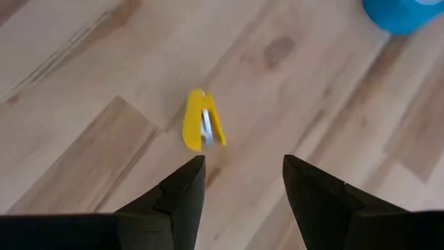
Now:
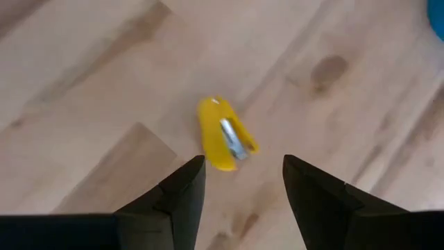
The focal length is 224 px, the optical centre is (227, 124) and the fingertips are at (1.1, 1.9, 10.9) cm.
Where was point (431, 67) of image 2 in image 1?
[366, 44]
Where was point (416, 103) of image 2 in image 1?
[353, 74]
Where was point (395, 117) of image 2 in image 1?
[335, 85]
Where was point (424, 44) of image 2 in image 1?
[359, 27]
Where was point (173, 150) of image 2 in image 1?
[147, 119]
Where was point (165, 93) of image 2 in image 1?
[139, 71]
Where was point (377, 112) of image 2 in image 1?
[320, 82]
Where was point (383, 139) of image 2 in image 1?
[325, 105]
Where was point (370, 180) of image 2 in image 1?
[314, 140]
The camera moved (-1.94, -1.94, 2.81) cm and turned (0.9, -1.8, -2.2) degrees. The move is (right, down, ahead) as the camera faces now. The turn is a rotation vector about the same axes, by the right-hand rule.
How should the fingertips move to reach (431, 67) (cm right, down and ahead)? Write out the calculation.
Match in image 1: (366, 44)
Lens distortion: small
With the camera's turn undone = (366, 44) rotated by (-0.9, 1.8, 2.2) degrees = (378, 52)
Disparity in x = 378 − 431 = -53 px
Pixels from centre = 378 − 227 = 151 px
Depth = (focal length × move right − pixels from centre × move ahead) / disparity = (224 × (-1.94) − 151 × 2.81) / (-53) = (-434.56 − 424.31) / (-53) = -858.87 / (-53) = 16.2 cm
Right of the camera ≈ 15.0 cm
Down from the camera ≈ -4.2 cm
Offset = (right, down, depth) − fingertips = (15.0, -4.2, 16.2) − (1.1, 1.9, 10.9) = (13.9, -6.1, 5.3) cm
Between the fingers? no
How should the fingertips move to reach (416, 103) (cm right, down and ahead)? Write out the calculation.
Match in image 1: (353, 74)
Lens distortion: small
With the camera's turn undone = (353, 74) rotated by (-0.9, 1.8, 2.2) degrees = (364, 82)
Disparity in x = 364 − 416 = -52 px
Pixels from centre = 364 − 227 = 137 px
Depth = (focal length × move right − pixels from centre × move ahead) / disparity = (224 × (-1.94) − 137 × 2.81) / (-52) = (-434.56 − 384.97) / (-52) = -819.53 / (-52) = 15.8 cm
Right of the camera ≈ 13.5 cm
Down from the camera ≈ -1.5 cm
Offset = (right, down, depth) − fingertips = (13.5, -1.5, 15.8) − (1.1, 1.9, 10.9) = (12.4, -3.4, 4.9) cm
Between the fingers? no
